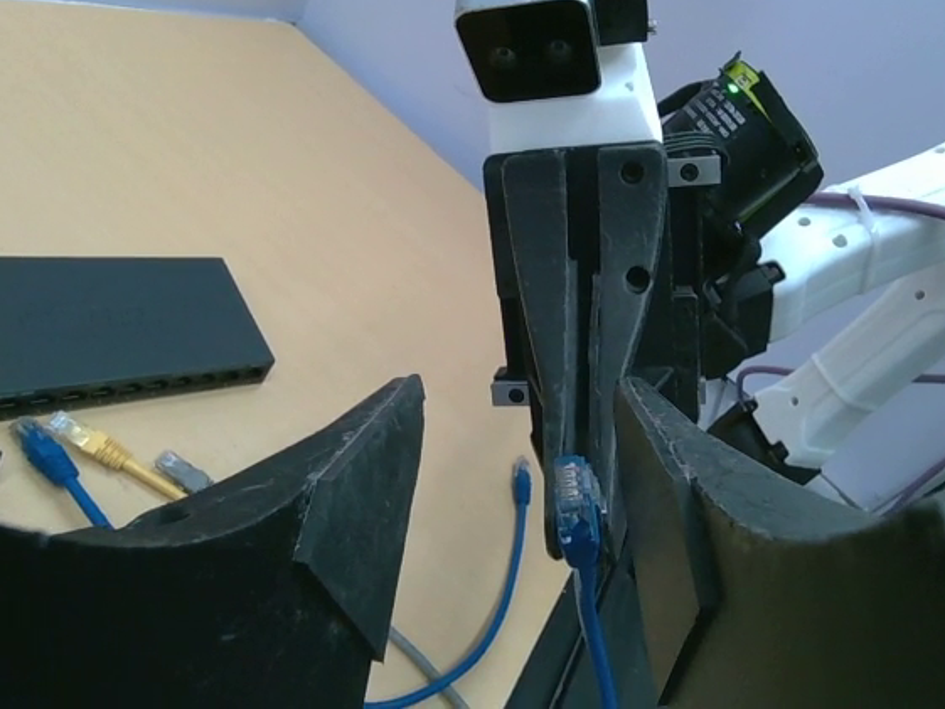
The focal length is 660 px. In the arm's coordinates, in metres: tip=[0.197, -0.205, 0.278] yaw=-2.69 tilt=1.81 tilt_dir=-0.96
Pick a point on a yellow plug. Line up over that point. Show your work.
Yellow plug: pixel (95, 443)
Spot straight below the gripper: below the image
Offset right in the image ~ -0.110 m
Offset up in the image ~ 0.138 m
Image right, in the arm's axes = (cos(yaw), sin(yaw)) = (cos(-2.69), sin(-2.69)) = (-0.900, -0.436)
Image up, in the arm's axes = (-sin(yaw), cos(yaw)) = (0.436, -0.900)
Move = offset right * image right + offset up * image up = -0.110 * (-0.900, -0.436) + 0.138 * (0.436, -0.900) = (0.159, -0.076) m
Target = tip + move = (0.197, -0.205) + (0.159, -0.076) = (0.356, -0.281) m
Length of the move = sqrt(0.159**2 + (-0.076)**2) = 0.176 m
Lined up before the move (within 0.02 m)? 0.176 >= 0.02, so no
